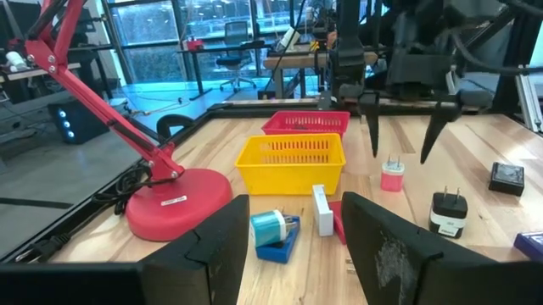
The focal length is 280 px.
gripper-frame up/down to the blue block @ 274,253 = Down by 14.2 cm.
lateral gap from the jaws to the blue block @ 274,253 = Left by 0.9 cm.
lateral correction for the black plug-like cube @ 507,174 = Right by 31.2 cm.
gap fingertips the yellow tray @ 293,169 = 26.1 cm.
